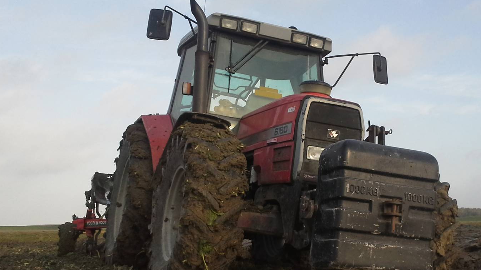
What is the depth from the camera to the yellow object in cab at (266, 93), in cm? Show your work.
Edge pixels: (254, 90), (282, 95)
Physical size across the line of sight ≈ 30.5 cm
Size in pixels = sqrt((282 - 254)^2 + (95 - 90)^2) = 28 px
Focal length ≈ 610 px
Distance = focal length * physical size / size in pixels = 610 * 30.5 / 28 = 664.5 cm
